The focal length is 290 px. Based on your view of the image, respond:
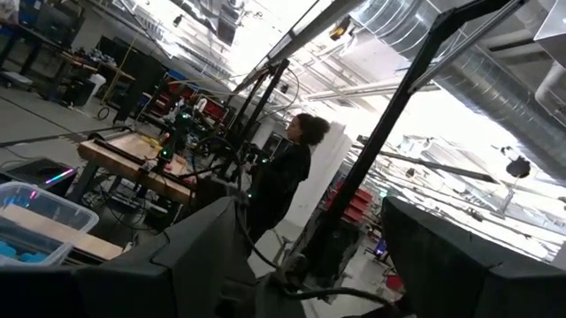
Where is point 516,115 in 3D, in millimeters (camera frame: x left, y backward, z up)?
(-2226, -2718, 445)

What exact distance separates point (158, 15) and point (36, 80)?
227.3 centimetres

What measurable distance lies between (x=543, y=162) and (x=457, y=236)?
4029mm

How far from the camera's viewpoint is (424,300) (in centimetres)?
7.9

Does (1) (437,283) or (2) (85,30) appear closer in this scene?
(1) (437,283)

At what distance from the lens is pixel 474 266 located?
0.061m

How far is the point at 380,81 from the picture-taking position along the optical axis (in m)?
4.139

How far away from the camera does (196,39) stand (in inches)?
205.26

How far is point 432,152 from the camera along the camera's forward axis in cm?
469.1

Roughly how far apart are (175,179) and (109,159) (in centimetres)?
38.9

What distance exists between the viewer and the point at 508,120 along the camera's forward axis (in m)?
2.767

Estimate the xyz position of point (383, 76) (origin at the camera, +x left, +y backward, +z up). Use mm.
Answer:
(-1421, -4123, 1231)

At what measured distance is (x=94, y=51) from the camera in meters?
4.975

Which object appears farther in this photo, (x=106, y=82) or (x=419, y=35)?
(x=106, y=82)

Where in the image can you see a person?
[283, 177]

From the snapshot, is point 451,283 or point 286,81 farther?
point 286,81

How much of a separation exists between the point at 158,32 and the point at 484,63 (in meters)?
5.044

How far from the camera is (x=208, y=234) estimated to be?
77 mm
